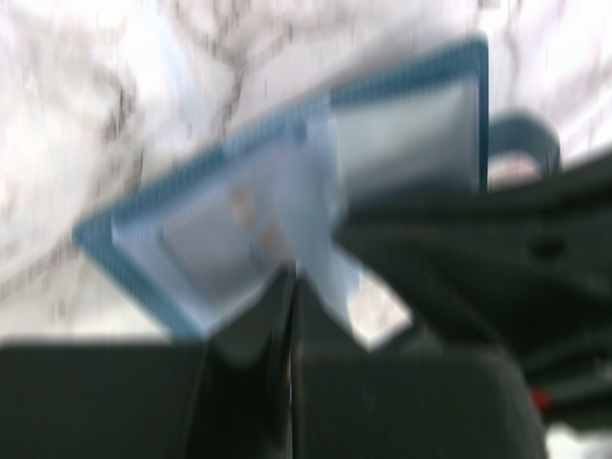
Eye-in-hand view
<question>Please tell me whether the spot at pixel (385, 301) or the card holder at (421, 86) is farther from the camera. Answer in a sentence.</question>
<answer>Given the spot at pixel (385, 301) and the card holder at (421, 86), the farther one from the lens is the spot at pixel (385, 301).</answer>
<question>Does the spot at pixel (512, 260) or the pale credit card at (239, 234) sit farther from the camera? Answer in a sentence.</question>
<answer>Between the spot at pixel (512, 260) and the pale credit card at (239, 234), the object deeper in the scene is the pale credit card at (239, 234).</answer>
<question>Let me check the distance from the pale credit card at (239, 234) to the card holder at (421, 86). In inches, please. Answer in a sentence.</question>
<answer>Measured point to point, the pale credit card at (239, 234) and the card holder at (421, 86) are 3.3 inches apart.</answer>
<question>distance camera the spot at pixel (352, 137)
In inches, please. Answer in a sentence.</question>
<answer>From where the picture was taken, the spot at pixel (352, 137) is about 5.5 inches away.</answer>
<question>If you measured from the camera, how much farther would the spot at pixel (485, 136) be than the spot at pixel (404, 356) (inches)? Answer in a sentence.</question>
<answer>The extra depth of the spot at pixel (485, 136) over the spot at pixel (404, 356) is 4.8 inches.</answer>
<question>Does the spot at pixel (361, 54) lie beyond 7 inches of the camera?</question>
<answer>no</answer>
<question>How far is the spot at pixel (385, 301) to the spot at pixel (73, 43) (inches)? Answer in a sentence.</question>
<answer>The spot at pixel (385, 301) and the spot at pixel (73, 43) are 8.0 inches apart.</answer>
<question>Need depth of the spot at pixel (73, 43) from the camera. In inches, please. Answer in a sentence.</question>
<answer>The camera is separated from the spot at pixel (73, 43) by 3.8 inches.</answer>
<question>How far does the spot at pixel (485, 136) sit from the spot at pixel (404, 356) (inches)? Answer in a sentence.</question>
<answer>The estimated distance from the spot at pixel (485, 136) to the spot at pixel (404, 356) is 5.8 inches.</answer>
